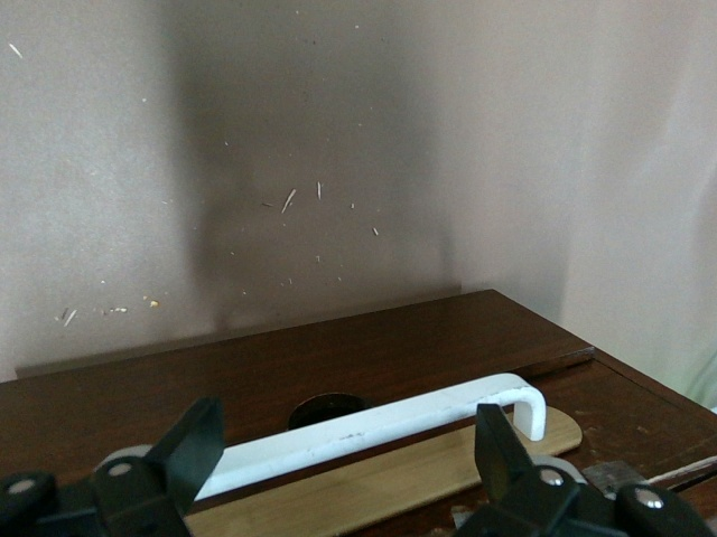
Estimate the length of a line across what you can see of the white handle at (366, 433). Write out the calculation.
Real size ≈ 12.8 cm
Edges: (221, 459), (544, 402)
Apparent size = √((544 − 221)² + (459 − 402)²) = 328 px
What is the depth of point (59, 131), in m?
0.224
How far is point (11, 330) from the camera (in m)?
0.244
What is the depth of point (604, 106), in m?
0.341
